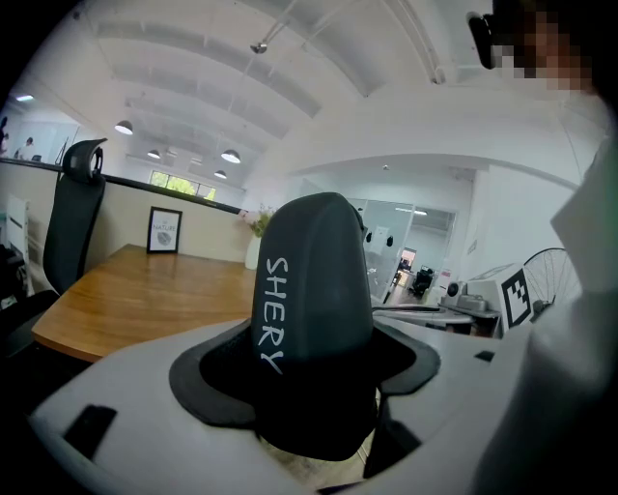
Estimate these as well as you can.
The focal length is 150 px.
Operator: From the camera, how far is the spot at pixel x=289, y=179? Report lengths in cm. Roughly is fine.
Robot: 354
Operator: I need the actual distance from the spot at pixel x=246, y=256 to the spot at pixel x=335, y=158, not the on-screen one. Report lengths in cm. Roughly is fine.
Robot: 218
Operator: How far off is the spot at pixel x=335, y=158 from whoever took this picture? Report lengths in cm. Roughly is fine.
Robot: 213
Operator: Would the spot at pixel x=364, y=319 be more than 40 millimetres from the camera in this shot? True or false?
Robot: true
